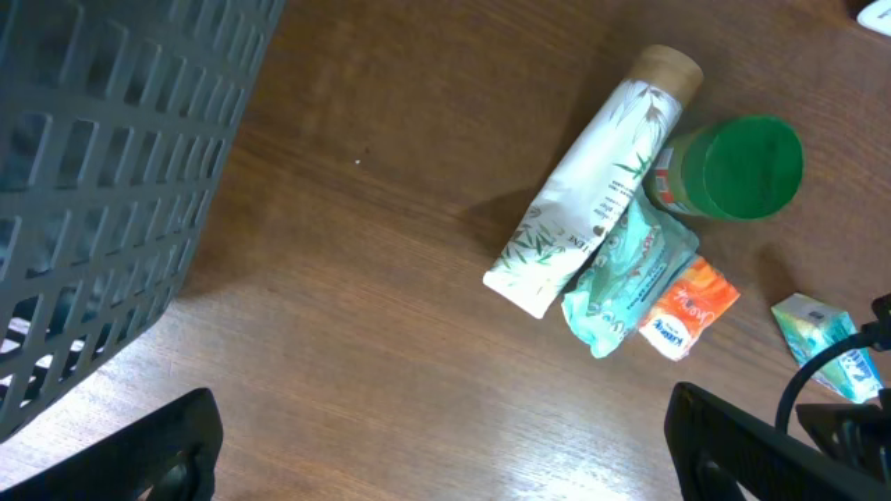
Which vertical edge of the picture, right or left, is furthest from the grey basket at (128,74)? Right.
Is there more horizontal room between the grey basket at (128,74) and the right edge of the photo than between it and the left edge? Yes.
